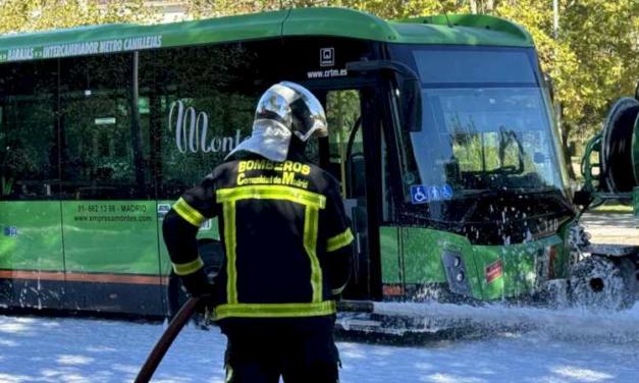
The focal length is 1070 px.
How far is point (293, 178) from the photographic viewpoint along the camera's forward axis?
4.19 m

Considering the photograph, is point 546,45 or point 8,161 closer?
point 8,161

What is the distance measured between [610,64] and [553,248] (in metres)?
19.8

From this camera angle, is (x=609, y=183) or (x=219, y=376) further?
(x=609, y=183)

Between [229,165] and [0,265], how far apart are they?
8.04 metres

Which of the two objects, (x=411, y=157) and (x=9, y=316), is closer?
(x=411, y=157)

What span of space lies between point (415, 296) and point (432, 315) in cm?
24

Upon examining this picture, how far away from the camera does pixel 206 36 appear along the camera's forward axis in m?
10.3

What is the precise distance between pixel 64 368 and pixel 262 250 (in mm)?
4841

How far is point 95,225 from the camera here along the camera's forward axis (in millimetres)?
10898

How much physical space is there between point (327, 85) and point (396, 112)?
75 centimetres

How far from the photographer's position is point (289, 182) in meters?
4.18

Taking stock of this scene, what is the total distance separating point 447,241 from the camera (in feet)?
29.8

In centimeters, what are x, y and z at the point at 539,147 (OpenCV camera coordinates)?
(203, -41, 984)

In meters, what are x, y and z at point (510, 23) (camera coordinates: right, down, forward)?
(1.85, -1.63, 10.36)

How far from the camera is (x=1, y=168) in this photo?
1189 centimetres

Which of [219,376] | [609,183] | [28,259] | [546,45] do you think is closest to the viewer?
[219,376]

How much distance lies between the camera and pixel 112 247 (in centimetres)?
1077

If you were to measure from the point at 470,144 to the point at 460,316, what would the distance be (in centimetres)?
151

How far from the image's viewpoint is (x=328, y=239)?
4242mm

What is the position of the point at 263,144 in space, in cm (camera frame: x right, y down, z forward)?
(-23, -19, 430)

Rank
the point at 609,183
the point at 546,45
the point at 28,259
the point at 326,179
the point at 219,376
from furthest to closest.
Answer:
the point at 546,45 > the point at 28,259 > the point at 609,183 > the point at 219,376 > the point at 326,179

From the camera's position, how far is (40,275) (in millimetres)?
11336
